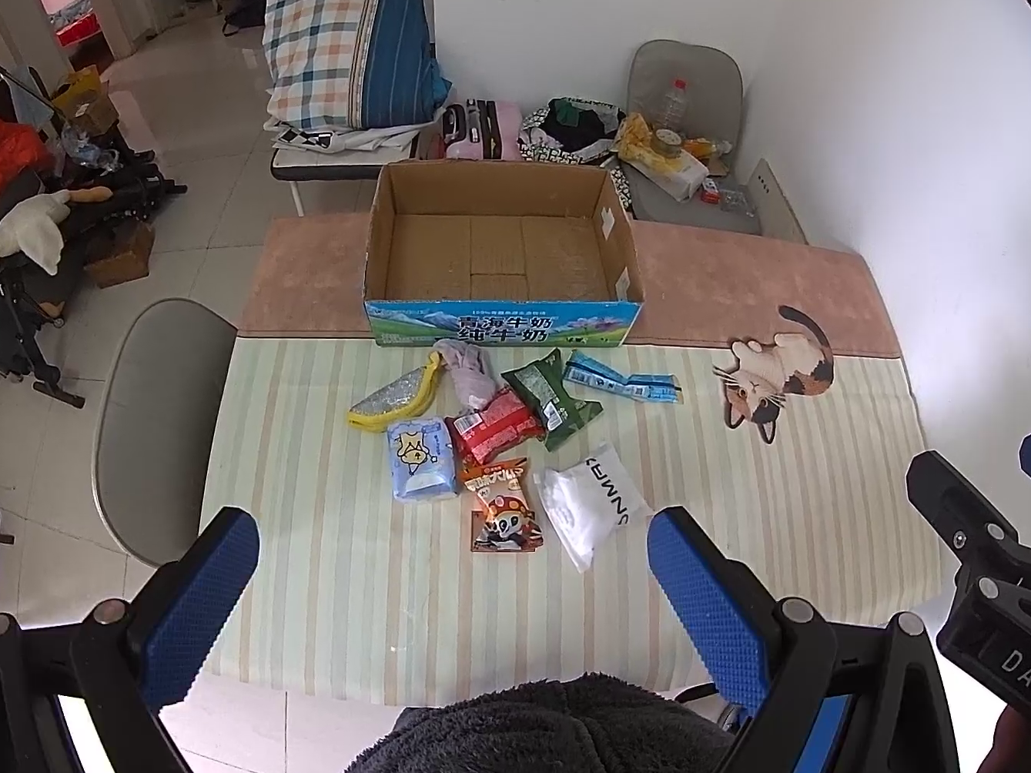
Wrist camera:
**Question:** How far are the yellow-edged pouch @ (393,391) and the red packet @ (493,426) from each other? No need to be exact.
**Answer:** Around 13 centimetres, point to point.

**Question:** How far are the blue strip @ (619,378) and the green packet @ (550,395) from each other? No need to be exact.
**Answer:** Around 11 centimetres, point to point.

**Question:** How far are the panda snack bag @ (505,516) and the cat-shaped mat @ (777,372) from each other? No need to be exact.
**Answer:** Around 48 centimetres, point to point.

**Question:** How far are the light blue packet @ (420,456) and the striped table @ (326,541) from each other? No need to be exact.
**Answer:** Around 15 centimetres, point to point.

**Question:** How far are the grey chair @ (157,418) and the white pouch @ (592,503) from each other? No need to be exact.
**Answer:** Around 52 centimetres, point to point.

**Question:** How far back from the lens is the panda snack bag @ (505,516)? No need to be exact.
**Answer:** Roughly 50 centimetres from the viewpoint.

